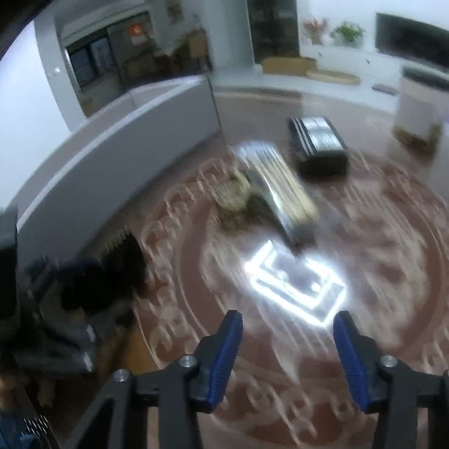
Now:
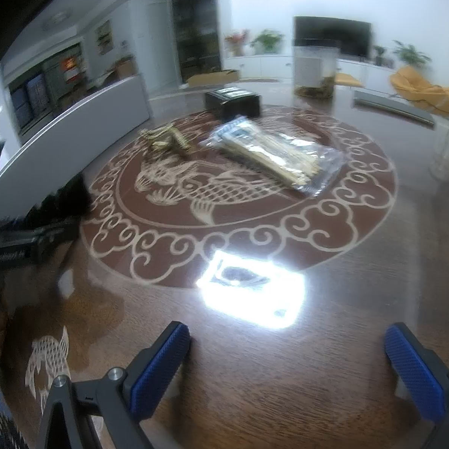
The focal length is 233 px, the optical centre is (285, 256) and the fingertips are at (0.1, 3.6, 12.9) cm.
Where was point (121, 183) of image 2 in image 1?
[183, 256]
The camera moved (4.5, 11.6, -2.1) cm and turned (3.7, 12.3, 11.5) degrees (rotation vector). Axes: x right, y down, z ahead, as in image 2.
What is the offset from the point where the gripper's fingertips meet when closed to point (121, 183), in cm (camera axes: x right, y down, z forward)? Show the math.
Match in image 1: (183, 256)
Lens distortion: too large to triangulate
Depth ≈ 20.4 cm
Right of the camera ≈ -18.3 cm
Down from the camera ≈ -8.2 cm
From the fingertips = (right, down, depth) − fingertips = (-18.3, -8.2, 20.4) − (0.1, 3.6, 12.9) = (-18.4, -11.8, 7.5) cm
Between the fingers? no
